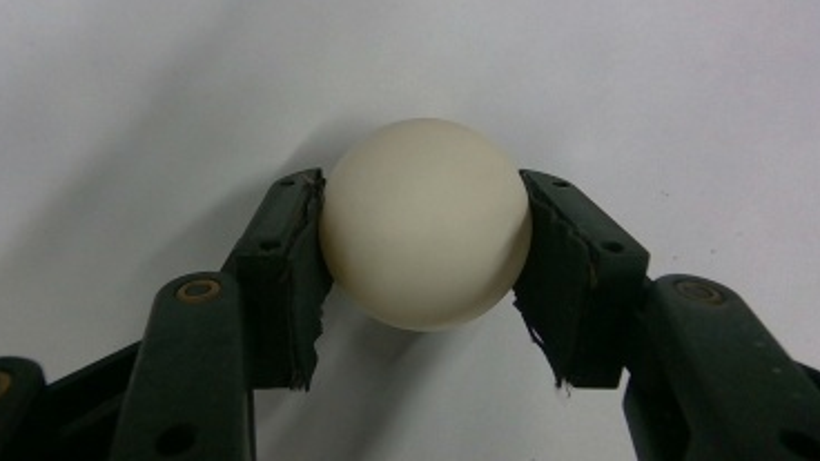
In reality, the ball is 4 centimetres wide.
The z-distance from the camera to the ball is 8 centimetres.
